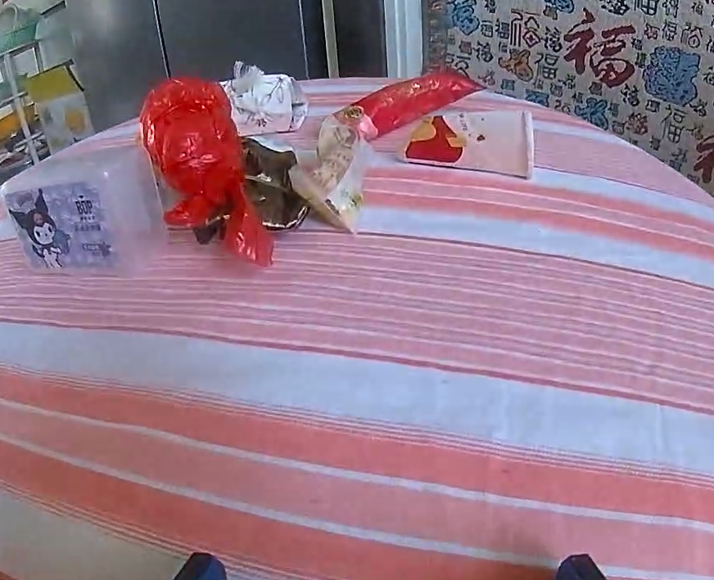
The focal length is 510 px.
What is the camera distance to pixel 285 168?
0.832 ft

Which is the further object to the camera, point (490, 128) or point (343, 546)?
point (490, 128)

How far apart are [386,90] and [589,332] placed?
0.778 ft

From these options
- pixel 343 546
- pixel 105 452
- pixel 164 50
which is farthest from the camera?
pixel 164 50

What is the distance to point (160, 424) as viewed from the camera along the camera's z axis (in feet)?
0.51

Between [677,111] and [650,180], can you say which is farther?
[677,111]

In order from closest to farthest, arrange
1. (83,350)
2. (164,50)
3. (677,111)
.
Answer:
(83,350) < (677,111) < (164,50)

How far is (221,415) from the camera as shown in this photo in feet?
0.51

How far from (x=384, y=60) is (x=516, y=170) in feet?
2.12

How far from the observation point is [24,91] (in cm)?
149.5

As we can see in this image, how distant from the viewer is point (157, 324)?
197 mm

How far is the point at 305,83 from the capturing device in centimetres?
49.8

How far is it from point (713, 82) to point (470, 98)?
0.50 meters

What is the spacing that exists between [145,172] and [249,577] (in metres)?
0.18

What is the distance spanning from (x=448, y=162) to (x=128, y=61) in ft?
3.88

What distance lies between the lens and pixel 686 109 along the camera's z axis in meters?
0.64

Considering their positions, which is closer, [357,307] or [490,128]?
[357,307]

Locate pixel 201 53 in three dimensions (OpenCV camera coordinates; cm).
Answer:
(-34.4, -54.6, 100.1)

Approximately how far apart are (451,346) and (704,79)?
0.75 meters

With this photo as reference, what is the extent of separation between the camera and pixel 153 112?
21.3cm

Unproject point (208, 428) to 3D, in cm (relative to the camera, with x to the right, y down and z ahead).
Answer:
(-4.8, 4.2, 15.1)

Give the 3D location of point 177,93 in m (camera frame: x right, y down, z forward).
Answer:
(-0.085, -0.098, 0.218)

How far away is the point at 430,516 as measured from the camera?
0.394ft
